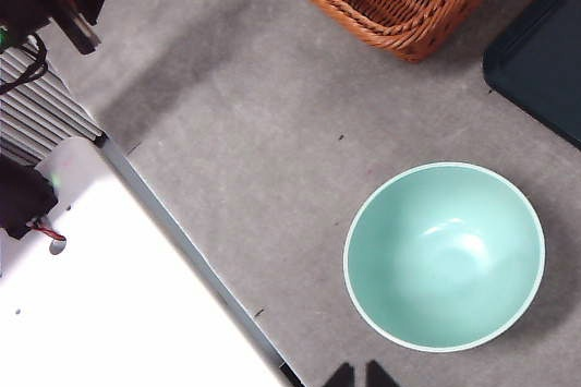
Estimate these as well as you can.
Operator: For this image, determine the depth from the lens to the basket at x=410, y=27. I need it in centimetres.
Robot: That's 34.3 cm.
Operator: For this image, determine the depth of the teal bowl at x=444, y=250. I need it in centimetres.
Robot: That's 34.8 cm.
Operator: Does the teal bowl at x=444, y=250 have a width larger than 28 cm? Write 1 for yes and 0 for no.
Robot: 0
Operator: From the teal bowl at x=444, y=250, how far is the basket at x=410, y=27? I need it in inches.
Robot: Estimated: 6.2 in.
